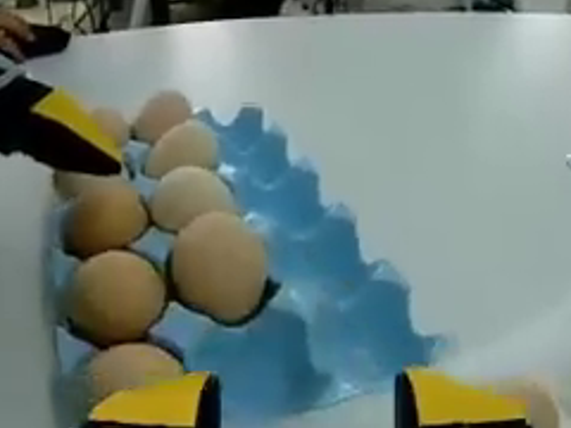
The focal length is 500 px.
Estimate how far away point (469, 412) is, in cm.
8.8
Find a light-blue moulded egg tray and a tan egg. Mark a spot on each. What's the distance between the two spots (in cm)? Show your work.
Light-blue moulded egg tray: pixel (331, 336), depth ≈ 19.1 cm
Tan egg: pixel (220, 267), depth ≈ 19.2 cm
Offset in the image plane ≈ 5.3 cm
Depth offset = 19.2 - 19.1 = 0.1 cm
Distance = √(offset in the image plane² + depth offset²) = √(5.3² + 0.1²) = 5.3 cm
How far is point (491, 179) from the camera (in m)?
0.352
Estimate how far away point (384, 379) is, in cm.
16.7
